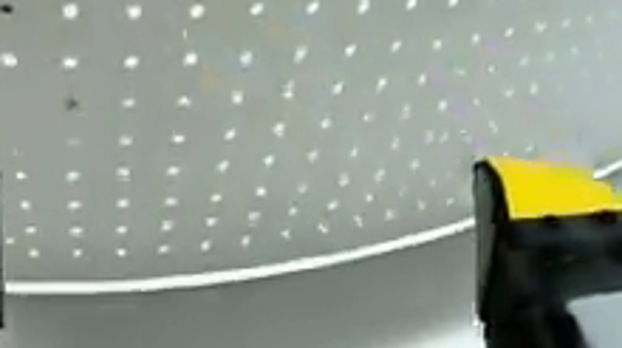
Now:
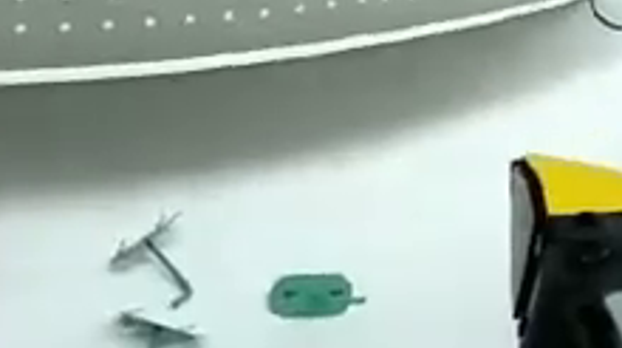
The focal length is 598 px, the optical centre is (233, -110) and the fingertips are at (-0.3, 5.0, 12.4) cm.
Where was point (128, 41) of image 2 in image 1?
[229, 239]
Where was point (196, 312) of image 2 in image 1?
out of view
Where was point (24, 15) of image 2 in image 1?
[126, 220]
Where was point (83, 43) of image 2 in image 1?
[184, 243]
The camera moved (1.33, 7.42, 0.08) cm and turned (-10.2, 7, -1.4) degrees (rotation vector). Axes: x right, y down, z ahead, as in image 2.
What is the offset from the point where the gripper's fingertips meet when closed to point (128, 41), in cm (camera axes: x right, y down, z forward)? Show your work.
Same point in image 1: (229, 239)
Lens distortion: too large to triangulate
Estimated depth ≈ 35.8 cm
Right of the camera ≈ -6.5 cm
Down from the camera ≈ 9.3 cm
Offset = (right, down, depth) − fingertips = (-6.5, 9.3, 35.8) − (-0.3, 5.0, 12.4) = (-6.2, 4.3, 23.4) cm
Between the fingers? no
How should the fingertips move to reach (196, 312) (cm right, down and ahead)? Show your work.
Same point in image 1: out of view, so can't triangulate
Estimated depth ≈ 24.6 cm
Right of the camera ≈ -1.9 cm
Down from the camera ≈ 21.2 cm
Offset = (right, down, depth) − fingertips = (-1.9, 21.2, 24.6) − (-0.3, 5.0, 12.4) = (-1.6, 16.2, 12.2) cm
Between the fingers? no
